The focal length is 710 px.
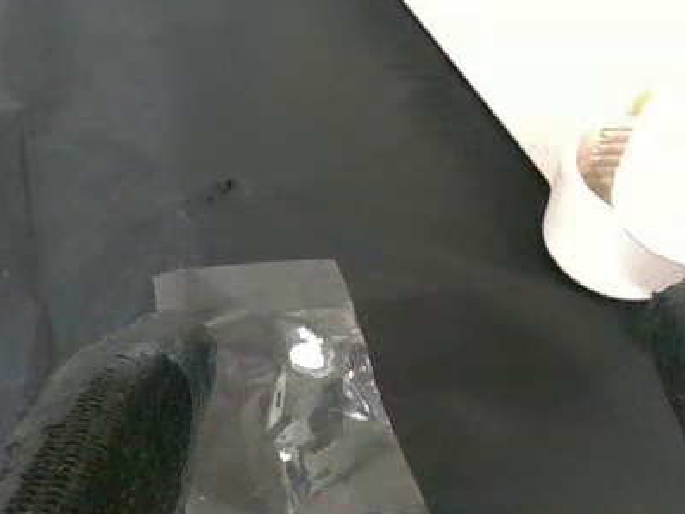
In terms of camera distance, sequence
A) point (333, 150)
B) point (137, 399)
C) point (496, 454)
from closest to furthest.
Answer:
point (137, 399) → point (496, 454) → point (333, 150)

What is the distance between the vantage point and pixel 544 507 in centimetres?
20.3

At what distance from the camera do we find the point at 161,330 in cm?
9.1

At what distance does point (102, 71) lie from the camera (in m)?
0.309

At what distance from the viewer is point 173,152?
0.910 ft

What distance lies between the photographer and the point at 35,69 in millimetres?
308

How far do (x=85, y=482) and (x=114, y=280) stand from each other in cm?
18.1

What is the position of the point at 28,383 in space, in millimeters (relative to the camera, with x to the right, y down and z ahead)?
(-94, 38, 217)

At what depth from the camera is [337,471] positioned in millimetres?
208

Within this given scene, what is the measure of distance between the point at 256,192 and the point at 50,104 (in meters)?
0.100

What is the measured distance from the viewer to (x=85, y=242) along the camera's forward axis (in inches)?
9.82

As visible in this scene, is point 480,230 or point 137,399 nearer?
point 137,399

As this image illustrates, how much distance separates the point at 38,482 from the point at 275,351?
163mm

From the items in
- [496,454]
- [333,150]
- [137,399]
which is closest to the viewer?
[137,399]

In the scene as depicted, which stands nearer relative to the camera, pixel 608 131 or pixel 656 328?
pixel 656 328

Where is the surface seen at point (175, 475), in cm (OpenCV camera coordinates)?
(-2.0, 2.6, 8.6)

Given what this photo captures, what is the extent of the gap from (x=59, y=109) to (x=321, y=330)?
15.1 centimetres

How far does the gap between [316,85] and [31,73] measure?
0.121m

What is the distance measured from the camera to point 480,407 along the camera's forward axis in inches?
8.67

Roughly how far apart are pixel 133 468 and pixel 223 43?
0.902ft

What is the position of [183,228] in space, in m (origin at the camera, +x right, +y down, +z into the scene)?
(-0.055, -0.010, 0.252)

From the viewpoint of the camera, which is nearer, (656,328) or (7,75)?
(656,328)

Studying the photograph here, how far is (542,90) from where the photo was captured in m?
0.279
